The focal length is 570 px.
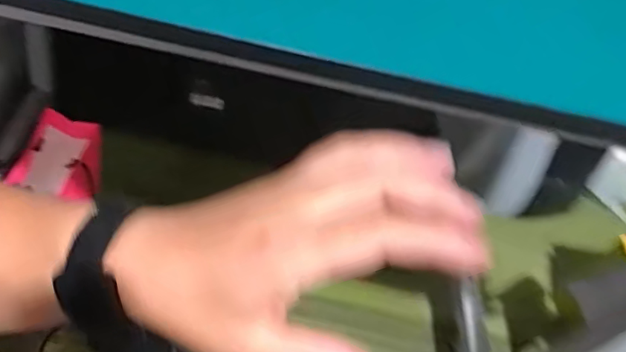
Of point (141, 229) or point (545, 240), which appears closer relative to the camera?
point (141, 229)

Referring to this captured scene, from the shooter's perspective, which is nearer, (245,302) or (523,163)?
(245,302)

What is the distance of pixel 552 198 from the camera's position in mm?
1417

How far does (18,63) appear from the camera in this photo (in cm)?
103.0

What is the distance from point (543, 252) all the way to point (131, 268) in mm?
1300

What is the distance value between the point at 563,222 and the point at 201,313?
131.6 cm

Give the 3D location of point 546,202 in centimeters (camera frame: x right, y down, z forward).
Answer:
(48.7, 4.7, 142.3)

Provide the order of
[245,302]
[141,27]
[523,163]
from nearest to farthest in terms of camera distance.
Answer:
1. [245,302]
2. [141,27]
3. [523,163]

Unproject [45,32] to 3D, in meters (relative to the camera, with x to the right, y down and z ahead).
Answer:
(-0.514, -0.274, 0.990)

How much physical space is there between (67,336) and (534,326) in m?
0.82

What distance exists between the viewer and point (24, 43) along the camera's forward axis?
998 millimetres

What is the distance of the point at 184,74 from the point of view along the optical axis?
44.52 inches

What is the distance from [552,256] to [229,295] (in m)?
1.28

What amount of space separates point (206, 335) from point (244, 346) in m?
0.02

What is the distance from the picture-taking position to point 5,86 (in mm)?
1055

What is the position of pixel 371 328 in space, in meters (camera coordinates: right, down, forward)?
(0.088, 0.270, 1.118)

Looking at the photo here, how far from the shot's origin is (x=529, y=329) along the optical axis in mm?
1164

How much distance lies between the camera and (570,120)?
0.39 m

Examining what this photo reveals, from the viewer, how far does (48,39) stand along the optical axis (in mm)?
1005

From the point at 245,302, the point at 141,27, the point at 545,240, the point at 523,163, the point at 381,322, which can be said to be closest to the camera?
the point at 245,302

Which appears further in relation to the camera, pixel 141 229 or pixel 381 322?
pixel 381 322

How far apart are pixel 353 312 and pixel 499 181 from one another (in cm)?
41.6

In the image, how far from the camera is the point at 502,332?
1.18m
